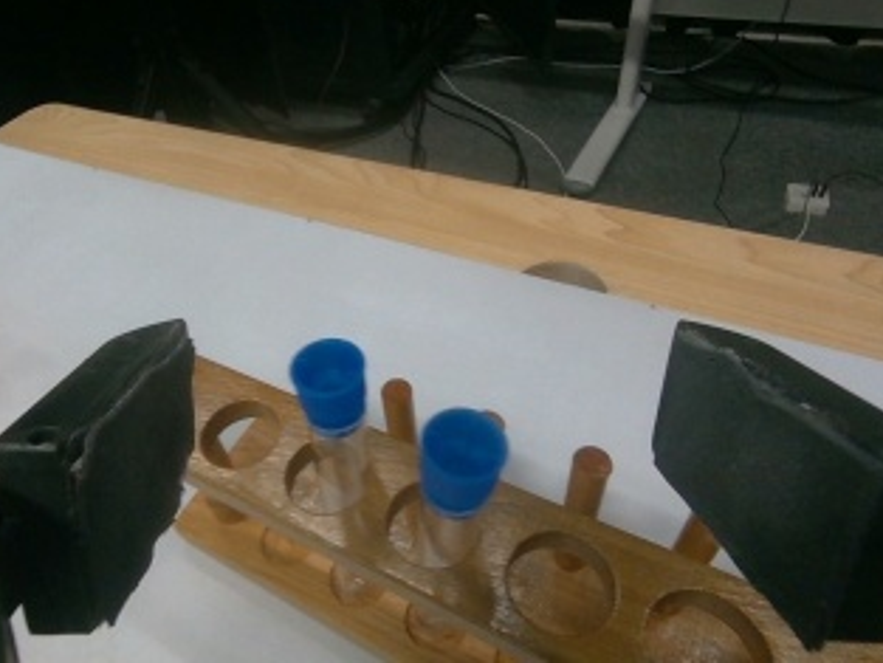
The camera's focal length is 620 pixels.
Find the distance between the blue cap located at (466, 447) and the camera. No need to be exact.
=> Depth: 5 in.
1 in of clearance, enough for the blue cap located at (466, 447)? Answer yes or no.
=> Yes
